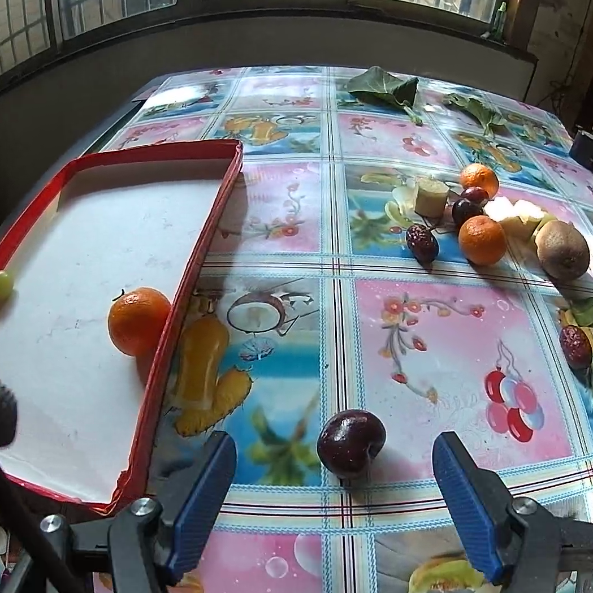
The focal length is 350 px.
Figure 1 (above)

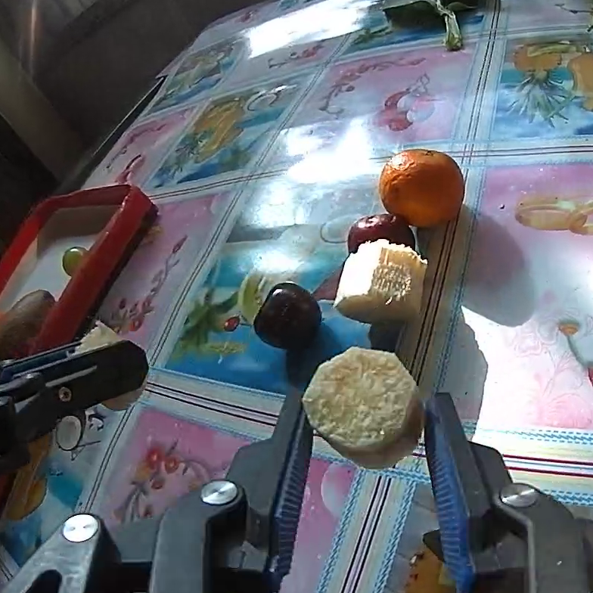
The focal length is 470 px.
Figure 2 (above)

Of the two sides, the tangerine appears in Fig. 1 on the left.
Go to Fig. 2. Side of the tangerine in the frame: right.
